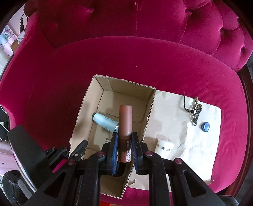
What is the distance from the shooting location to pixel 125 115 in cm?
11.1

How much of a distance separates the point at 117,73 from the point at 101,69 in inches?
1.86

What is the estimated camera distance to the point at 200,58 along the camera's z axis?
0.741ft

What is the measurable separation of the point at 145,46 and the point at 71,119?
0.974 ft

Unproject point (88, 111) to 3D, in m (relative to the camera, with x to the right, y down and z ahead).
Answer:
(-0.074, 0.003, 0.178)

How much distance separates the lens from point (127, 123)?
109 mm

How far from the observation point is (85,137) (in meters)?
0.195

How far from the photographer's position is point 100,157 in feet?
0.234

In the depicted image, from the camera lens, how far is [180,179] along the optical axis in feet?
0.143

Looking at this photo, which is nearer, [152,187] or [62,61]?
[152,187]

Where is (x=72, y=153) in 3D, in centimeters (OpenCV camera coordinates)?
(-9.5, 7.7, 13.9)

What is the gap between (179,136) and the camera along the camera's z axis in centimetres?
19.0

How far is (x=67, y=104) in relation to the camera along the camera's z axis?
225 millimetres

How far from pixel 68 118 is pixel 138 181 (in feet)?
0.746

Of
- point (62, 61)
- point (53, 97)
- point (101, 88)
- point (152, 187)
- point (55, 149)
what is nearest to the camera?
point (152, 187)

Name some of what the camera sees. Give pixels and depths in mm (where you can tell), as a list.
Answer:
- small blue tag (205, 126): 184 mm
- pale blue bottle (104, 122): 190 mm
- brown tube (125, 120): 110 mm
- open cardboard box (148, 111)
- white jar (163, 146): 172 mm
- cord (195, 111)

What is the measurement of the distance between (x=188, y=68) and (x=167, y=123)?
0.179 meters

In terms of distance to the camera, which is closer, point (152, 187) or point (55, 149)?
point (152, 187)
